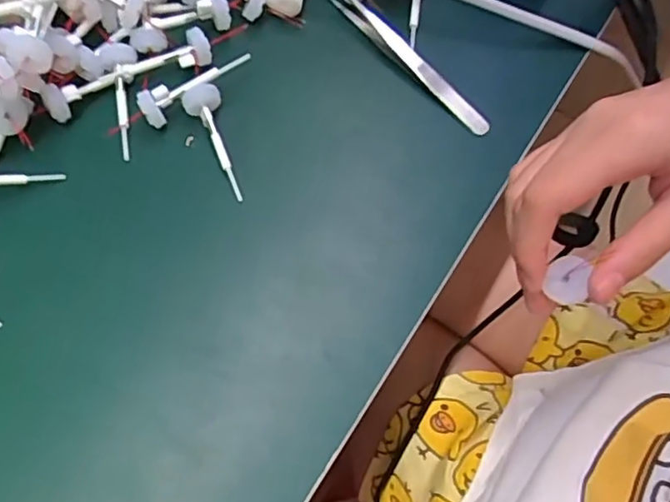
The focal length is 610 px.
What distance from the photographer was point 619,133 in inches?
9.87

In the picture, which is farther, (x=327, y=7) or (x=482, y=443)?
(x=482, y=443)

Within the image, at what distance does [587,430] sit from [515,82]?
0.781 feet

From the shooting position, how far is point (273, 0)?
373mm

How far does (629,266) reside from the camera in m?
0.260

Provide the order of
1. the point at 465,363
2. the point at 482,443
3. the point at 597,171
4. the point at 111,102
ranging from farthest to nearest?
1. the point at 465,363
2. the point at 482,443
3. the point at 111,102
4. the point at 597,171

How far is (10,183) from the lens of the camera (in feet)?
1.041

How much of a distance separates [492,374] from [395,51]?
28.8 centimetres

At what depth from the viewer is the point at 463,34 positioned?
0.396 m

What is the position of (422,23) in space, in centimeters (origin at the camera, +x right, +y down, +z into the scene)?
(5.1, -13.7, 38.9)

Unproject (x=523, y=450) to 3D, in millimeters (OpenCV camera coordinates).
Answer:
(135, 147, 444)

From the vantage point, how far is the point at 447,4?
39.0 centimetres

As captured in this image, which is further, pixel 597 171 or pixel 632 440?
pixel 632 440

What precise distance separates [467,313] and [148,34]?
1.125ft

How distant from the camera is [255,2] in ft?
1.218

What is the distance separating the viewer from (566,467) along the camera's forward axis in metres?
0.416

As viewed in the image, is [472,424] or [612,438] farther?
[472,424]

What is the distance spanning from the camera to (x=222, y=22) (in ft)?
1.205

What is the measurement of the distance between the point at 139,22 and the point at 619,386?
0.391m

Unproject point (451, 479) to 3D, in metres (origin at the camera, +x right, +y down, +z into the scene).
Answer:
(0.085, 0.171, 0.447)

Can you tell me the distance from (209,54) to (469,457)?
334 mm

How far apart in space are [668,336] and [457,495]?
20.4 centimetres

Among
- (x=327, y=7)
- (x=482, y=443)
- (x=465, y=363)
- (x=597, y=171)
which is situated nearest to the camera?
(x=597, y=171)
